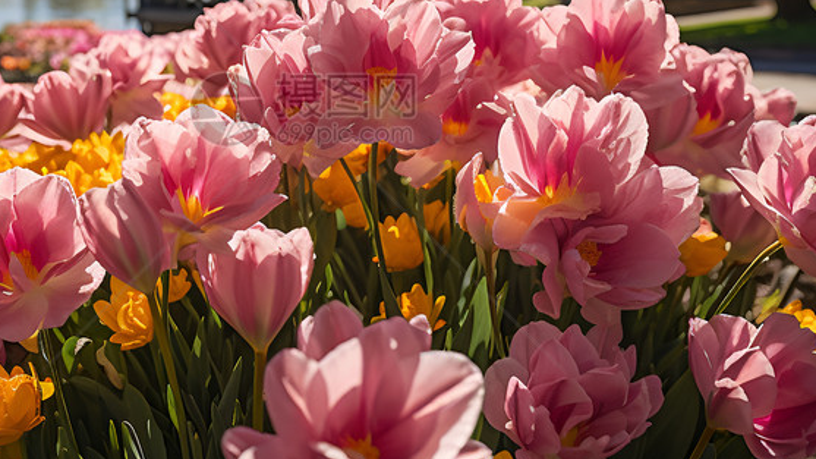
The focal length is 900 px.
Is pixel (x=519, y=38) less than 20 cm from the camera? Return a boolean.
False
